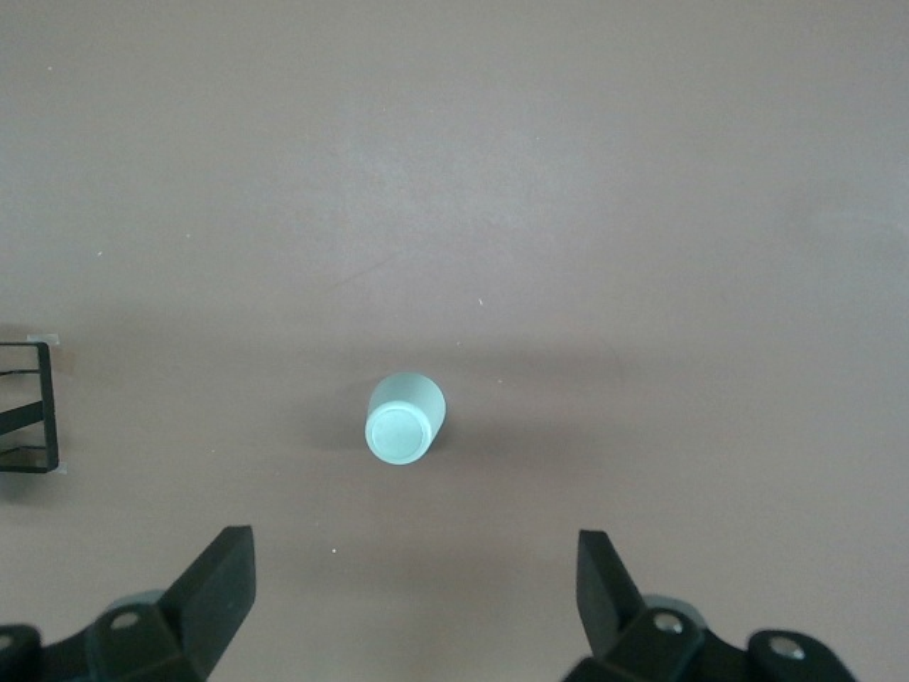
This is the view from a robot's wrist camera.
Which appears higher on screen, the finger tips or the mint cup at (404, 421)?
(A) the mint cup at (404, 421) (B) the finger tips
(A)
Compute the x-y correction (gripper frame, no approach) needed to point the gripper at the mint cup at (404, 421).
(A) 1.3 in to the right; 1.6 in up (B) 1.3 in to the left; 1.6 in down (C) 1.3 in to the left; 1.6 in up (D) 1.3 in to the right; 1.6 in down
(B)
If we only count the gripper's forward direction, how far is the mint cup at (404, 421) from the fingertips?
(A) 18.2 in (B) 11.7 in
(B)
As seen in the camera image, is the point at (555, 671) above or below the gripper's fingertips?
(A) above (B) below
(B)
